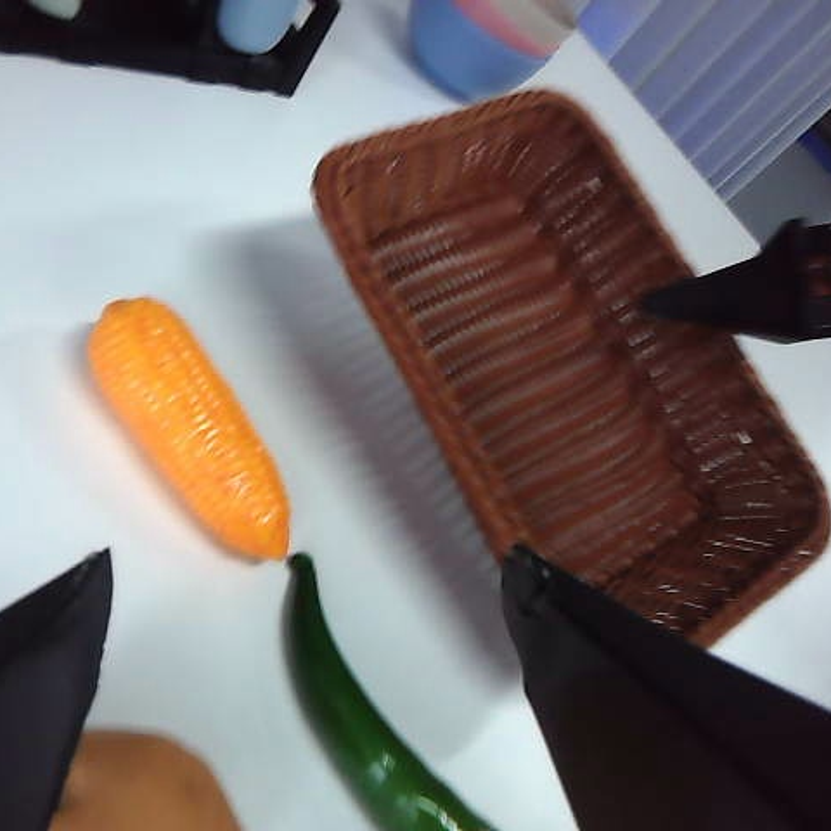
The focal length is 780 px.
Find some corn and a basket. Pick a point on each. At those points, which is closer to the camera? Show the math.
Corn: pixel (191, 421), depth ≈ 33.5 cm
Basket: pixel (573, 380), depth ≈ 46.8 cm
Compare the depths: 33.5 < 46.8
Answer: corn
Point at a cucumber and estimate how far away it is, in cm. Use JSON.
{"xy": [357, 710], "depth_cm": 31.7}
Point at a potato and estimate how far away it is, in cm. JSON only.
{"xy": [142, 788], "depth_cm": 23.0}
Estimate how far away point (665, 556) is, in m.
0.422
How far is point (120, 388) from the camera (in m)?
0.341
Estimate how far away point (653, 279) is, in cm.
45.8
